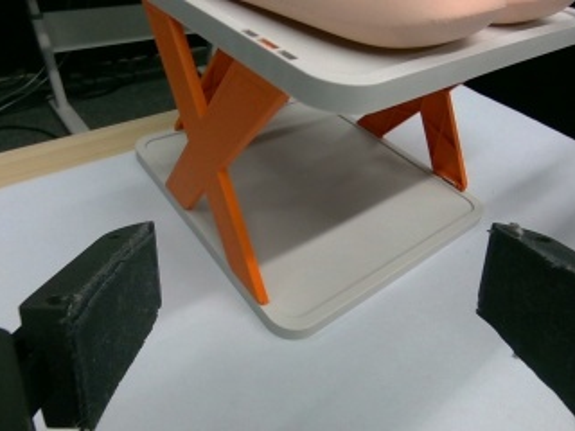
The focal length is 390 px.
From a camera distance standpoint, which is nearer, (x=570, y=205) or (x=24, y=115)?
(x=570, y=205)

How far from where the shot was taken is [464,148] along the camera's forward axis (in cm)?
46.5

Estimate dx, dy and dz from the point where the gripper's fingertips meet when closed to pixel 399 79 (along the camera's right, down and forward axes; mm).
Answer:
(34, -59, 35)

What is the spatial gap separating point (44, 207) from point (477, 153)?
45.1cm

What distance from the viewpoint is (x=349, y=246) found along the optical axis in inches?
12.30

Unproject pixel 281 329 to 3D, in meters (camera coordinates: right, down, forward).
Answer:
(-0.004, 0.074, 0.251)

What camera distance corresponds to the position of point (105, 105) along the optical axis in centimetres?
176.0

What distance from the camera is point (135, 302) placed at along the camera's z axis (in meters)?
0.083

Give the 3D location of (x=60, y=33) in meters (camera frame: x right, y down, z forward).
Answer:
(-0.894, -0.717, 1.519)

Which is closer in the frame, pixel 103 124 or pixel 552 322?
pixel 552 322

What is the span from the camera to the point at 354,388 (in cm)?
23.6

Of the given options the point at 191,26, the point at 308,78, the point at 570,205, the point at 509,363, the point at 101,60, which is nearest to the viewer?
the point at 308,78

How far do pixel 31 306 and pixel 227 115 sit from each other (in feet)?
0.515

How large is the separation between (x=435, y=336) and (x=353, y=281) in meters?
0.067

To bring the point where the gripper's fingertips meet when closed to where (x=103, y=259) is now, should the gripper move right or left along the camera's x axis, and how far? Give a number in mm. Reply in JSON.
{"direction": "left", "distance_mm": 45}

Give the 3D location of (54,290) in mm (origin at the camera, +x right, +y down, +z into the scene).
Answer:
(-39, 13, 65)

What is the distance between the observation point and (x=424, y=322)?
0.276 metres

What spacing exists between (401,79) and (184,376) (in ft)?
0.651

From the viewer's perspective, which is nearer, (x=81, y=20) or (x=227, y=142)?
(x=227, y=142)

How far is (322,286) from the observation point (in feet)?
0.920

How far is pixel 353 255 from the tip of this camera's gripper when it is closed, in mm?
198

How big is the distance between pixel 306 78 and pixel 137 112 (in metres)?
1.792

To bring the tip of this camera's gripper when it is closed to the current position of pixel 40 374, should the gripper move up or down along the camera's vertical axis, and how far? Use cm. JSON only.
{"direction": "down", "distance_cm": 1.8}

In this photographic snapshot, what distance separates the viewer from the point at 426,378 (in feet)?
0.806

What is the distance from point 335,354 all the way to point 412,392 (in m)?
0.051

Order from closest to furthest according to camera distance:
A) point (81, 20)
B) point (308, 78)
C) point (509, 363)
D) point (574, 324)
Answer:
point (574, 324) < point (308, 78) < point (509, 363) < point (81, 20)

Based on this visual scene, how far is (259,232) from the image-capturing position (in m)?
0.311
